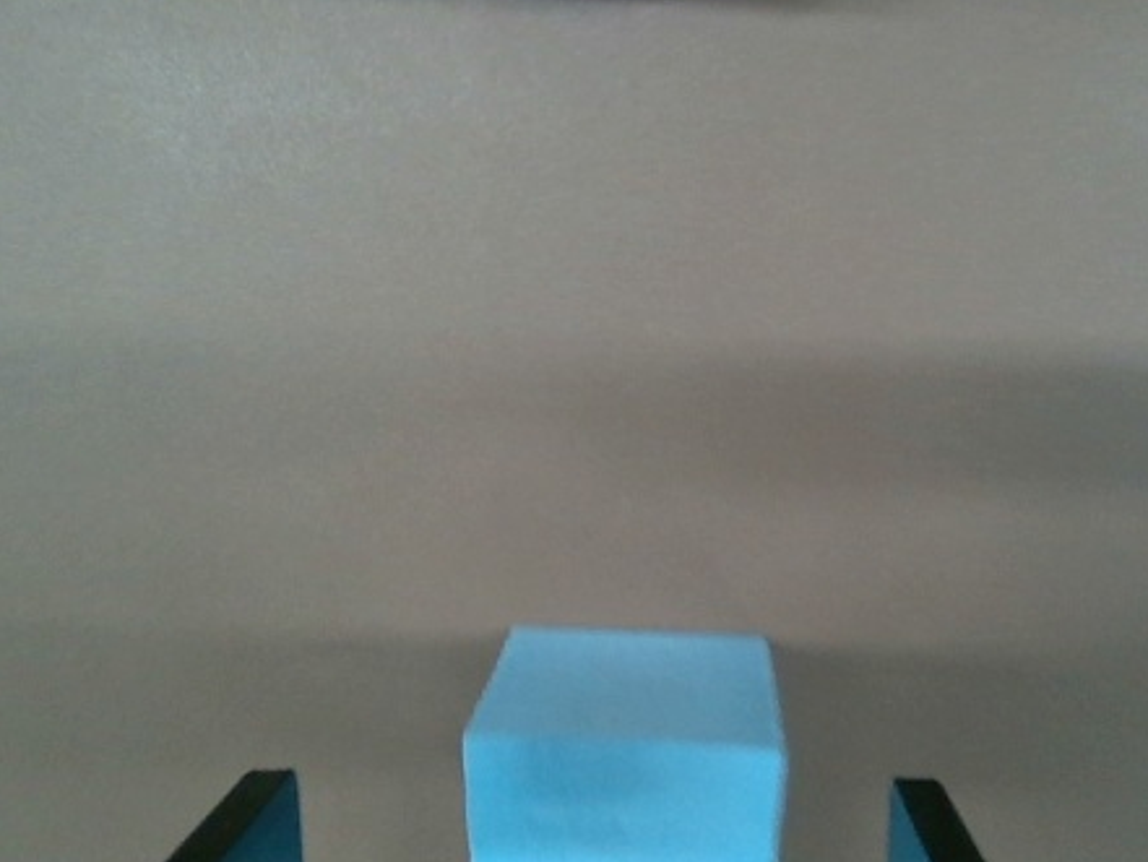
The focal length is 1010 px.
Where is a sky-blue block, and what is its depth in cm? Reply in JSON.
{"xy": [620, 753], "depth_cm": 19.2}
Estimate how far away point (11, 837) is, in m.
0.265
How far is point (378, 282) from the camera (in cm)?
23.6
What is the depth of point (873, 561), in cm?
24.7
